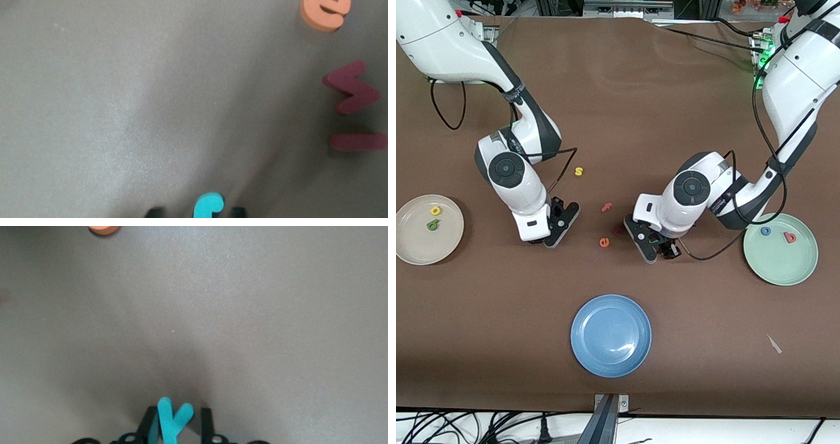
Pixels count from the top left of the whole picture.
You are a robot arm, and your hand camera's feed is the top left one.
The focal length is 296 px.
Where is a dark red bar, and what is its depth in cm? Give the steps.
Location: (359, 141)
Opposite edges: (329, 143), (387, 141)
Size in the image = sqrt((387 - 329)**2 + (143 - 141)**2) = 58 px
True size ~ 3.0 cm
Distance = focal length * true size / size in the image = 296 * 3.0 / 58 = 15.3 cm
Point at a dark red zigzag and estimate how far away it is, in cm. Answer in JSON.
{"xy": [352, 87], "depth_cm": 15.7}
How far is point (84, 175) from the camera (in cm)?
15.6
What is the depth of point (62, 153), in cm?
15.6
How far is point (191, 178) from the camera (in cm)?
15.8
